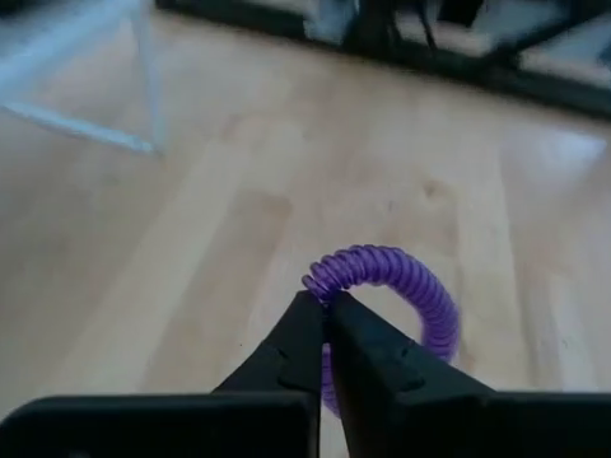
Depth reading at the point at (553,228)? 376 mm, roughly.
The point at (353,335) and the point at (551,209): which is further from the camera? The point at (551,209).
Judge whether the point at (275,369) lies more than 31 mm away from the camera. Yes.
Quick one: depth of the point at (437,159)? The depth is 418 mm.
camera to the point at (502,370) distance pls Around 274 mm.
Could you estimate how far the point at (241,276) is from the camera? The camera is 291 mm from the point at (241,276).
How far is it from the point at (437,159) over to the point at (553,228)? ~120 mm
